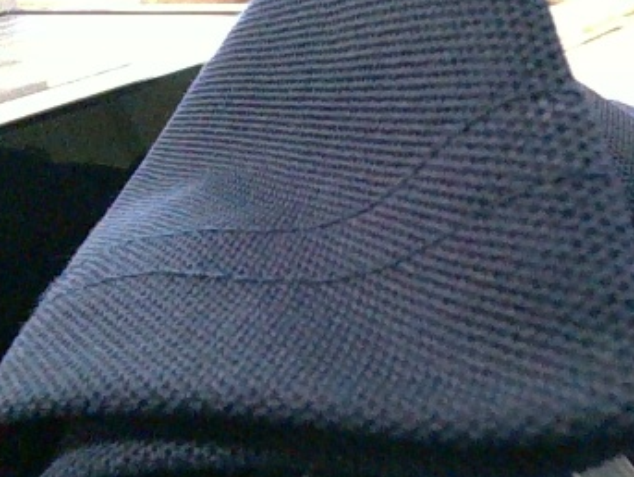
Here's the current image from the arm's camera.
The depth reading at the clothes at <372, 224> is 63 mm.
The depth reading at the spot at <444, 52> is 61 mm.
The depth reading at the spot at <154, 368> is 61 mm.
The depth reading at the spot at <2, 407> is 66 mm.
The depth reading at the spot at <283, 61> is 75 mm.
